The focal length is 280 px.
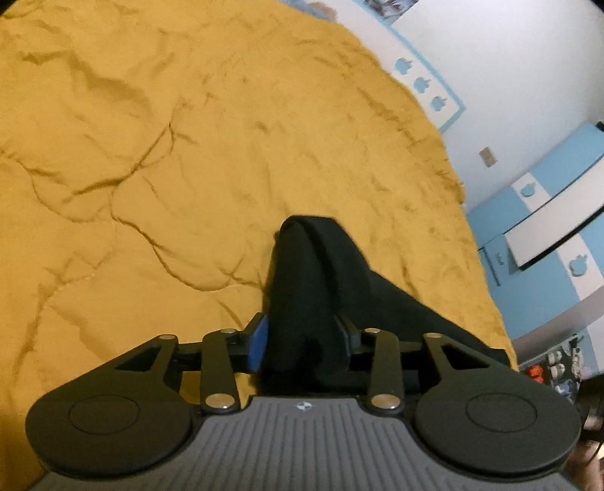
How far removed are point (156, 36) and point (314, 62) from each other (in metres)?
0.65

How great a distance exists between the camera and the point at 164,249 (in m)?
0.15

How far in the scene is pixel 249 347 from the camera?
0.10 metres

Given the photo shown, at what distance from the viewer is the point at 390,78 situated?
110.9cm

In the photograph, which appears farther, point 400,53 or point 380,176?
point 400,53

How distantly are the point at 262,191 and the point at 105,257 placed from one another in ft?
0.48

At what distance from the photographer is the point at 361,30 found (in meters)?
1.21

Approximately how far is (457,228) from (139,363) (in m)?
0.90

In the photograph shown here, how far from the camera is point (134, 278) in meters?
0.13

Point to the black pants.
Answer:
(313, 286)

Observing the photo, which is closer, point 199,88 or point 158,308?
point 158,308

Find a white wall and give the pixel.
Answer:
[510,68]

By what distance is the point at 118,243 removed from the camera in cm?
13.4

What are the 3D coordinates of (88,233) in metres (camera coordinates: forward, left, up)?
(0.122, 0.116, 0.009)

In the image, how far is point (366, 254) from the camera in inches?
11.88

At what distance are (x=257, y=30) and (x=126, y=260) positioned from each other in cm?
77.7

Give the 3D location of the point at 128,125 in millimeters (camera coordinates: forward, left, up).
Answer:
(174, 135, 97)

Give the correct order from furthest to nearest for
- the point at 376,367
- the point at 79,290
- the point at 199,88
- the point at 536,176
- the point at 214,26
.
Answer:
the point at 536,176 > the point at 214,26 > the point at 199,88 > the point at 79,290 > the point at 376,367

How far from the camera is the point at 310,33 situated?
827 mm

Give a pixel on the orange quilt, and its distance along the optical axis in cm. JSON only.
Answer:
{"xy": [150, 151], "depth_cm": 18.2}
